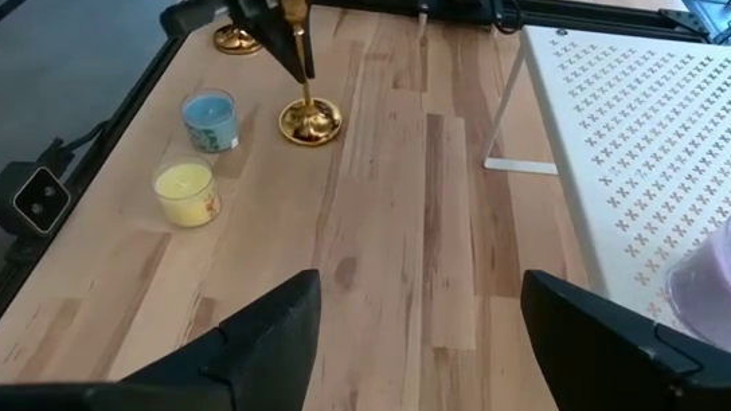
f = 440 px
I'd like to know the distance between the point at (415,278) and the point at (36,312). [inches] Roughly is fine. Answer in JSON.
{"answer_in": 12}
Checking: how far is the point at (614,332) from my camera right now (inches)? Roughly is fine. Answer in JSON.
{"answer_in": 3}
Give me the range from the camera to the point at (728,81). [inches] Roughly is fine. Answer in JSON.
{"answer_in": 12}
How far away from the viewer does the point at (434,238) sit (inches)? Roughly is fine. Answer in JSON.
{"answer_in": 16}
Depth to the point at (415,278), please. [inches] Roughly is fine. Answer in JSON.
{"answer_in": 15}
